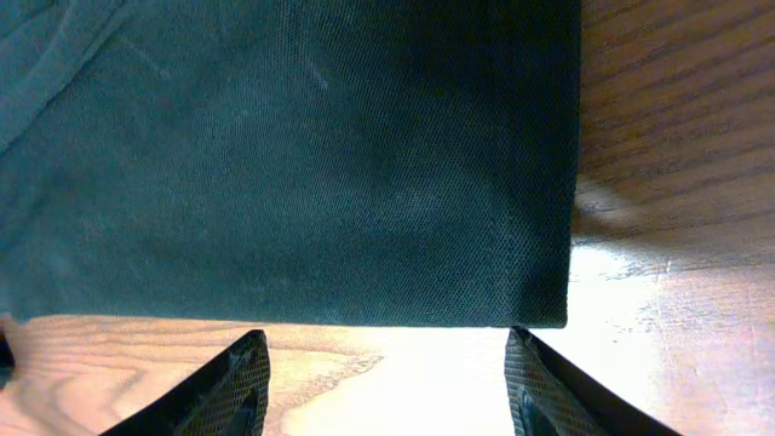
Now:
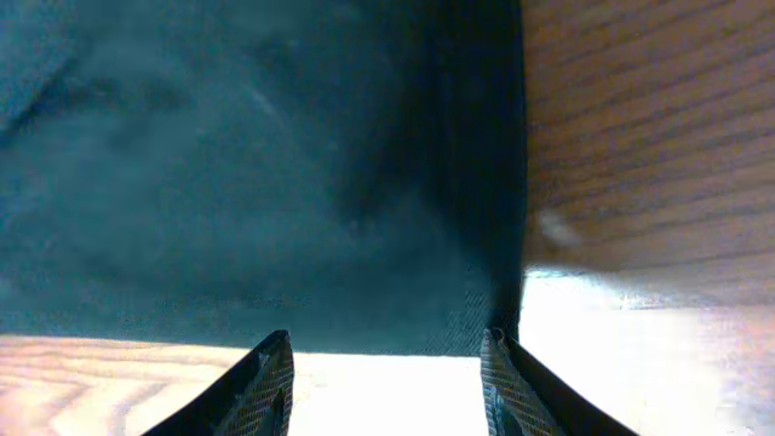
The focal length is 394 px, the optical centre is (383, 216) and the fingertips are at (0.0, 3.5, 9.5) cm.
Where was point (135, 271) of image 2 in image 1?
[184, 250]
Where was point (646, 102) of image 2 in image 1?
[688, 54]
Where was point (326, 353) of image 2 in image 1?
[370, 326]
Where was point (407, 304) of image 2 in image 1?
[448, 277]
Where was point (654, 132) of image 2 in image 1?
[697, 85]
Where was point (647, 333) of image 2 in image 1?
[695, 295]
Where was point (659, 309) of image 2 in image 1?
[707, 269]
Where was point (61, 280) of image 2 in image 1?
[114, 259]
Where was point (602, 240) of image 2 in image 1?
[644, 201]
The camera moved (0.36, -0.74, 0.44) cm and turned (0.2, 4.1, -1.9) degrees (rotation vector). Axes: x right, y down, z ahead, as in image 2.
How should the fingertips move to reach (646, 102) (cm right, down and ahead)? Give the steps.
Match in image 1: (688, 54)
Lens distortion: small
Corrected for the turn = (688, 54) rotated by (-0.2, -4.1, 1.9) degrees = (650, 73)
Parallax in y = 73 - 102 = -29 px
Pixels from centre = 73 - 216 = -143 px
Depth = (focal length * move down - pixels from centre * move ahead) / parallax = (394 * (-0.74) - (-143) * 0.44) / (-29) = (-291.56 - (-62.92)) / (-29) = -228.64 / (-29) = 7.9 cm
Right of the camera = (x - centre x) * depth / focal length = (646 - 383) * 7.9 / 394 = 5.3 cm
Down from the camera = (y - centre y) * depth / focal length = (102 - 216) * 7.9 / 394 = -2.3 cm
Offset = (right, down, depth) - fingertips = (5.3, -2.3, 7.9) - (0.0, 3.5, 9.5) = (5.3, -5.8, -1.6) cm
Between the fingers? no
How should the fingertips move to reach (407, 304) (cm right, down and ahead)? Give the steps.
Match in image 1: (448, 277)
Lens distortion: small
Corrected for the turn = (448, 277) rotated by (-0.2, -4.1, 1.9) degrees = (417, 279)
Parallax in y = 279 - 304 = -25 px
Pixels from centre = 279 - 216 = 63 px
Depth = (focal length * move down - pixels from centre * move ahead) / parallax = (394 * (-0.74) - 63 * 0.44) / (-25) = (-291.56 - 27.72) / (-25) = -319.28 / (-25) = 12.8 cm
Right of the camera = (x - centre x) * depth / focal length = (407 - 383) * 12.8 / 394 = 0.8 cm
Down from the camera = (y - centre y) * depth / focal length = (304 - 216) * 12.8 / 394 = 2.9 cm
Offset = (right, down, depth) - fingertips = (0.8, 2.9, 12.8) - (0.0, 3.5, 9.5) = (0.8, -0.6, 3.3) cm
Between the fingers? no
